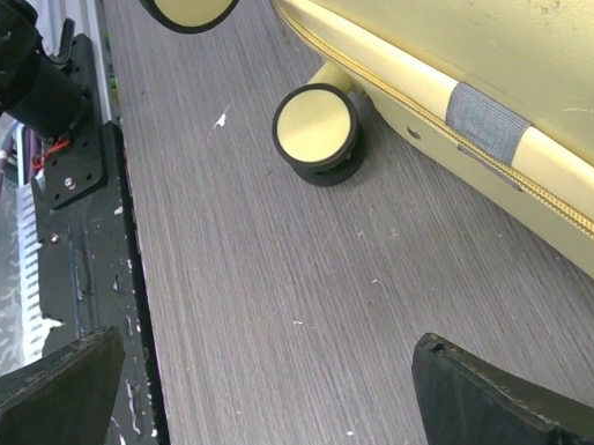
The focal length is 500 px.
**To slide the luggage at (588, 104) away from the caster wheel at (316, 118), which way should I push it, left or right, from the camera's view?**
Right

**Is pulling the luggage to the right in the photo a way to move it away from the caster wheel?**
Yes

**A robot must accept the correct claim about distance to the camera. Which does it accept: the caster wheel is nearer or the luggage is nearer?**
The luggage is nearer

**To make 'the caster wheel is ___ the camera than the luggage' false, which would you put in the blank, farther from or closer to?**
Closer to

